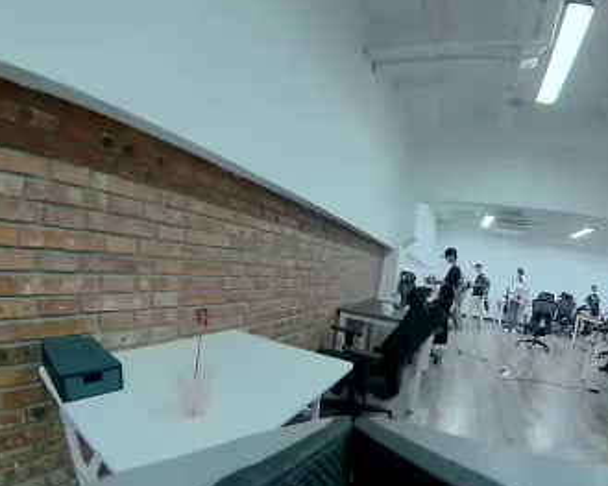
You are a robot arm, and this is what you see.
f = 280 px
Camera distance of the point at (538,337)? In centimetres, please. 398.4 cm
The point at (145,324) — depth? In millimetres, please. 874 mm
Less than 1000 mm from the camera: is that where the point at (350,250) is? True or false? false
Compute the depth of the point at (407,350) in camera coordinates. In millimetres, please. 1536 mm
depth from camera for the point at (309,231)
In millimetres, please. 1796 mm
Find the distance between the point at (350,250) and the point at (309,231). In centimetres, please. 75.6 cm
